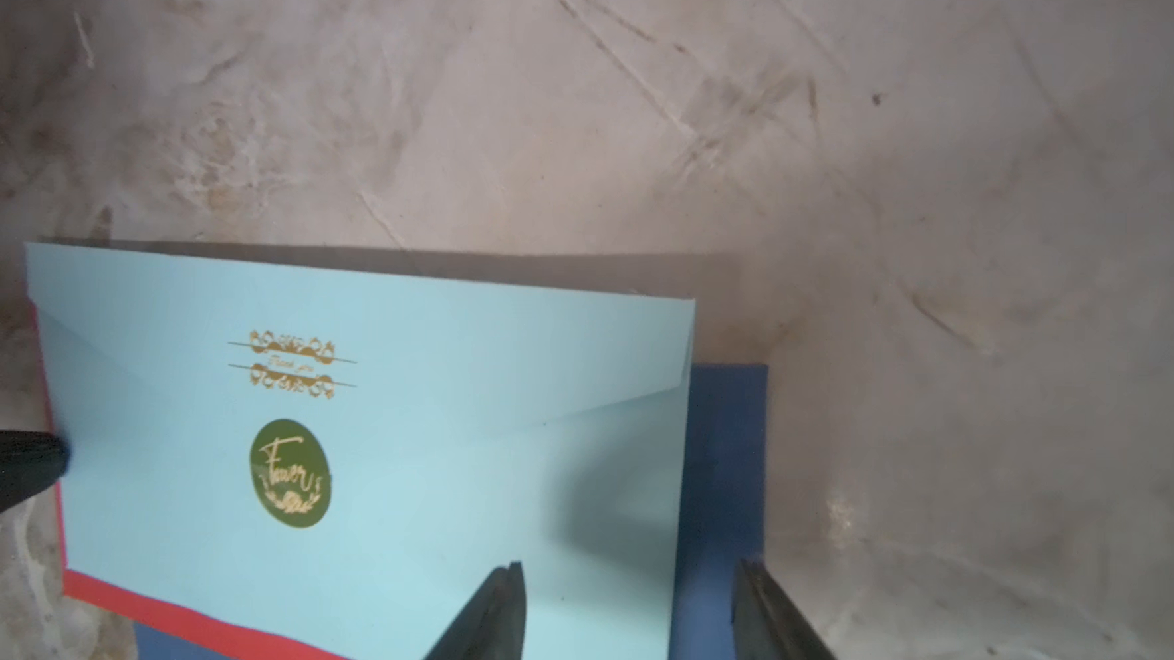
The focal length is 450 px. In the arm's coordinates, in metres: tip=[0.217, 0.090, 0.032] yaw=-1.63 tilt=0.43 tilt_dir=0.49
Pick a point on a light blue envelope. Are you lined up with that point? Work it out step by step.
Light blue envelope: at (489, 406)
Going straight down, the gripper lands at: (645, 549)
Offset right in the image ~ -0.040 m
Offset up in the image ~ 0.031 m
Image right, in the arm's axes = (cos(yaw), sin(yaw)) = (cos(-1.63), sin(-1.63)) = (-0.059, -0.998)
Image up, in the arm's axes = (-sin(yaw), cos(yaw)) = (0.998, -0.059)
Move = offset right * image right + offset up * image up = -0.040 * (-0.059, -0.998) + 0.031 * (0.998, -0.059) = (0.033, 0.038) m
New position = tip + move = (0.217, 0.090) + (0.033, 0.038) = (0.250, 0.128) m
Length of the move = sqrt(0.033**2 + 0.038**2) = 0.050 m
Lined up (within 0.02 m)? 0.050 >= 0.02, so no
